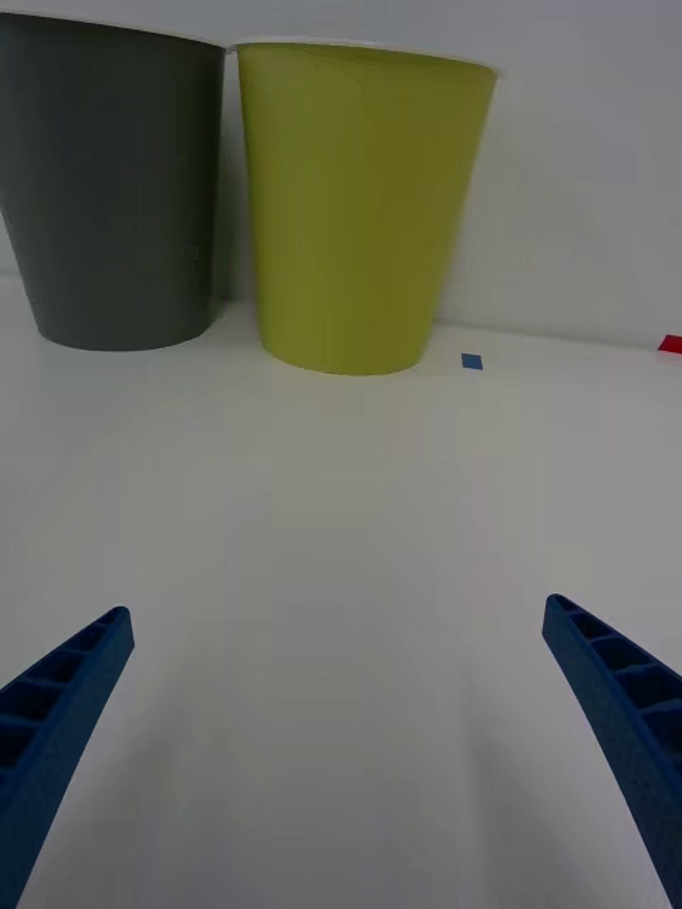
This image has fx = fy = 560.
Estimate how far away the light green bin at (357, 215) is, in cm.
39.0
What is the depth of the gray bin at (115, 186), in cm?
39.7
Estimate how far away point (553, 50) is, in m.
0.484
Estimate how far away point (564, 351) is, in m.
0.584
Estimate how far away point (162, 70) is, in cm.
37.4
